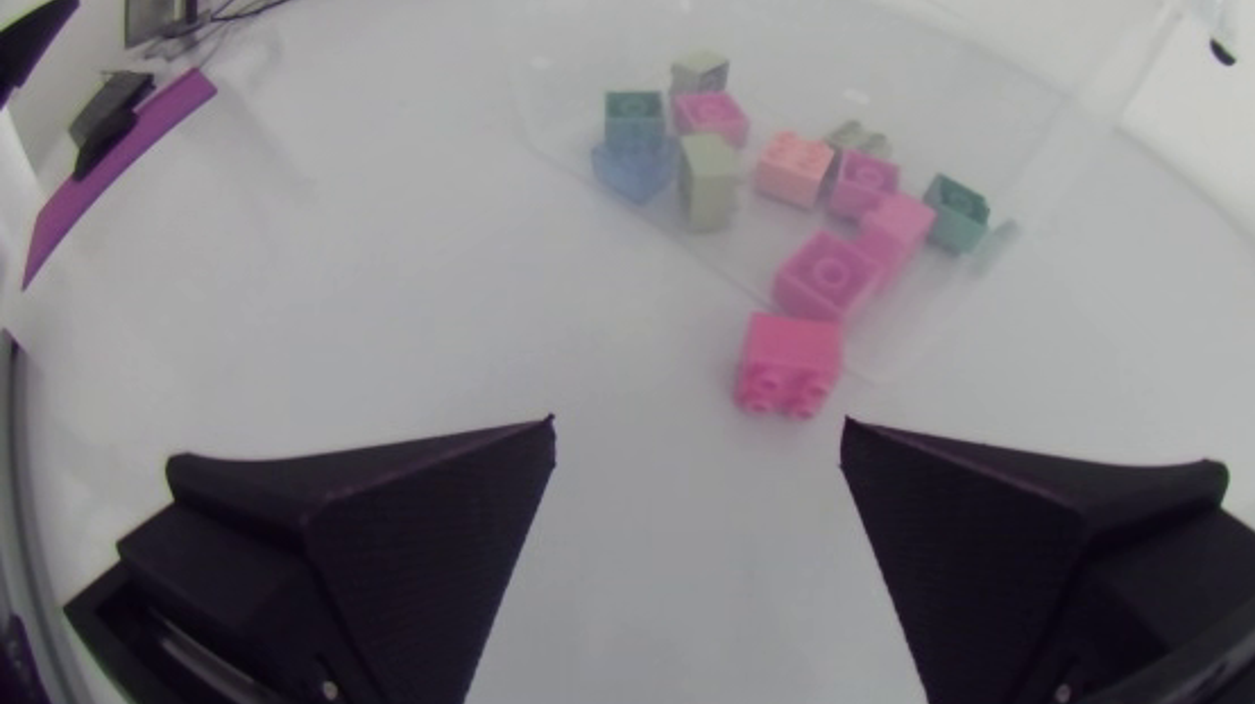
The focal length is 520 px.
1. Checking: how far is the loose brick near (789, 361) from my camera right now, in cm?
16.1
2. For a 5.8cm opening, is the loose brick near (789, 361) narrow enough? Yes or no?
Yes.
